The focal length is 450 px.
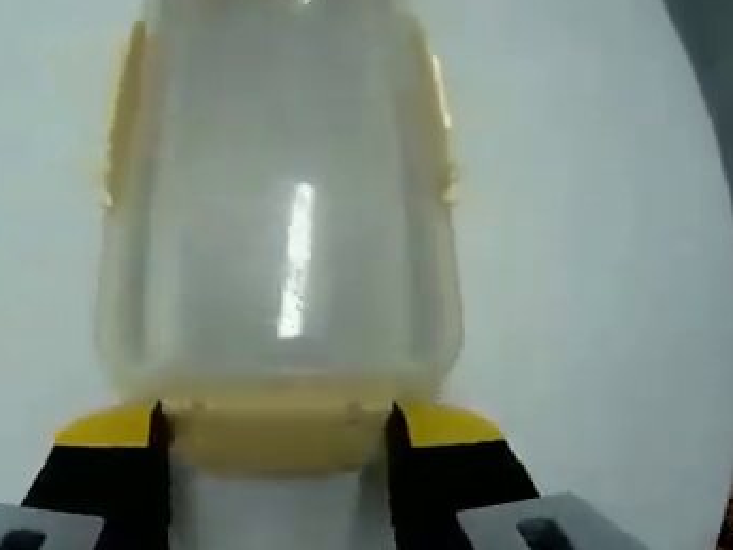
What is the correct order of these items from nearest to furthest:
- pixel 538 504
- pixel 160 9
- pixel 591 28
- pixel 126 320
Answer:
pixel 538 504, pixel 126 320, pixel 160 9, pixel 591 28

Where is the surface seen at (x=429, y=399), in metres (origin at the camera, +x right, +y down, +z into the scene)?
(0.021, 0.039, 0.138)

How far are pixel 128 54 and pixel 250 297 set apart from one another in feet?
0.344

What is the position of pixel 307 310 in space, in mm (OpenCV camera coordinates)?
(-17, 10, 130)

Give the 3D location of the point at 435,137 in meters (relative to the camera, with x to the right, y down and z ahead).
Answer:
(0.025, -0.047, 0.152)

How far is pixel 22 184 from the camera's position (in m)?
0.134

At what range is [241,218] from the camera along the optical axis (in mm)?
132

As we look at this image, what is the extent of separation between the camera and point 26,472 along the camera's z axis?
0.391 ft

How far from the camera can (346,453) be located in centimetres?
12.7

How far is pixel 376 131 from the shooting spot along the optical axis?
0.147m

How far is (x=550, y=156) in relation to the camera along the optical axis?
171 mm

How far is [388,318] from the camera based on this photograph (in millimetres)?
135

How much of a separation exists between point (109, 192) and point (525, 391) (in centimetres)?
15.9

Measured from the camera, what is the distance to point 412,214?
0.143 m

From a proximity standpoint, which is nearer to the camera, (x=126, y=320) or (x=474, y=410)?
(x=126, y=320)

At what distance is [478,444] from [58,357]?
0.438ft

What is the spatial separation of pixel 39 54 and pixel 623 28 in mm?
300

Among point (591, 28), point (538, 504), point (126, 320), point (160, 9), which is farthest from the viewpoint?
point (591, 28)

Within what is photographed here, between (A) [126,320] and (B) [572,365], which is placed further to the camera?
(B) [572,365]

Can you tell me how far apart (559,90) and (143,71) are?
0.175 meters

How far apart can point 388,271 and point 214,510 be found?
0.319 ft

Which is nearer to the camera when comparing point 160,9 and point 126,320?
point 126,320

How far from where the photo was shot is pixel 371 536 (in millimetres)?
138
